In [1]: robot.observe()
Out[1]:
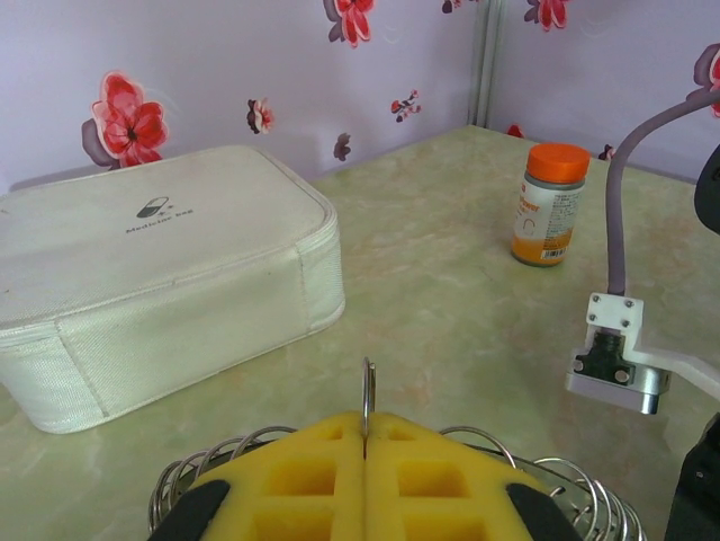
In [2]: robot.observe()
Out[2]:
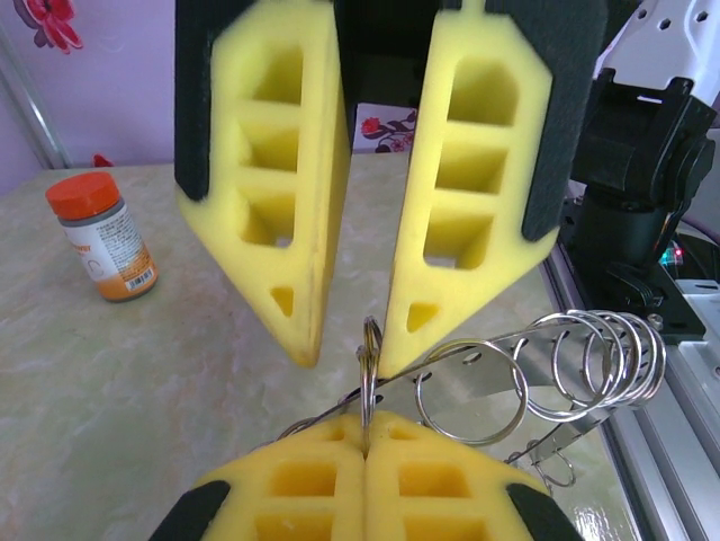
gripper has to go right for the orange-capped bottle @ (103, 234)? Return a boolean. false
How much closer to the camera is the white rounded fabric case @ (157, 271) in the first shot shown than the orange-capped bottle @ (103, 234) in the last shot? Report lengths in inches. 3.0 inches
